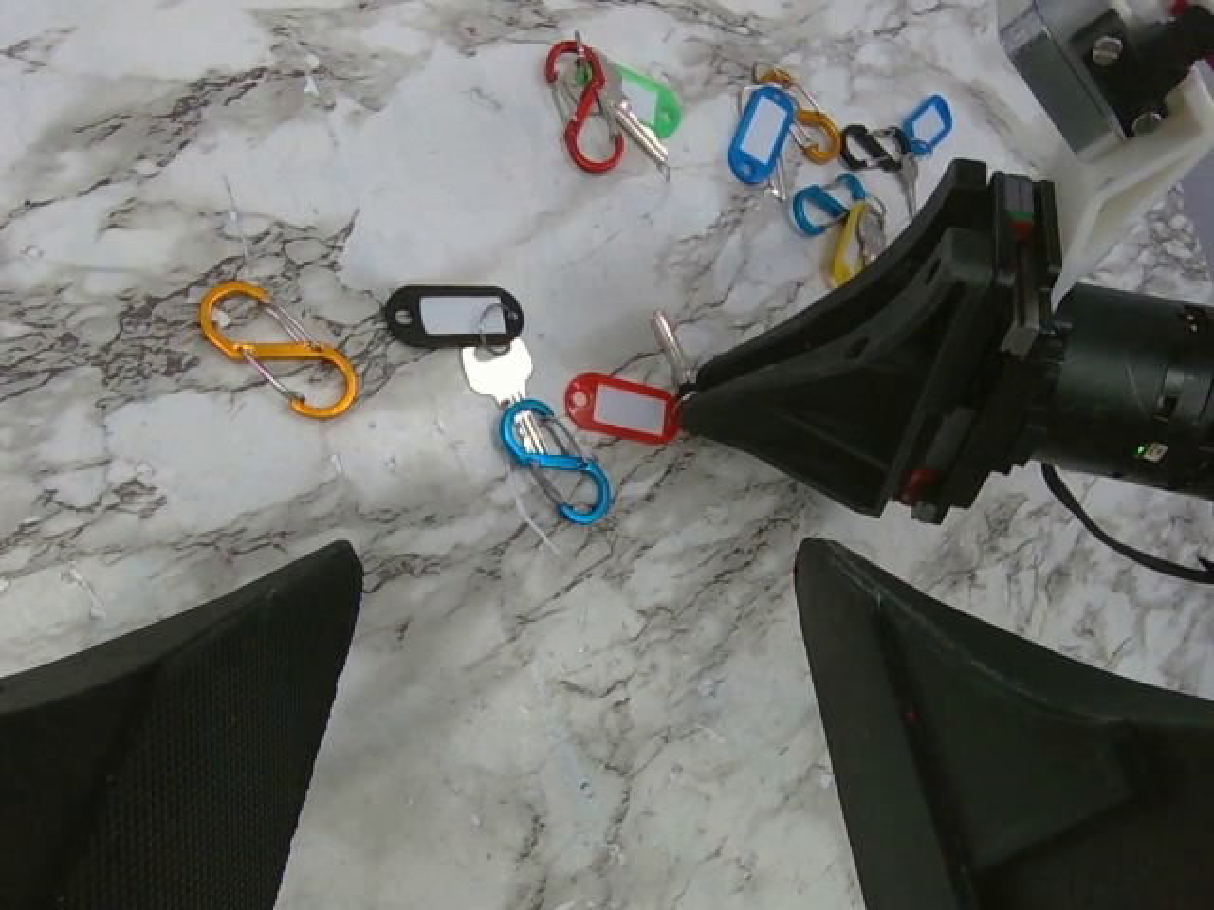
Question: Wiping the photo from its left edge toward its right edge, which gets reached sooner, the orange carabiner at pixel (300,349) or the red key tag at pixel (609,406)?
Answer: The orange carabiner.

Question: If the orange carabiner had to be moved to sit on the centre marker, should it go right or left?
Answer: Right.

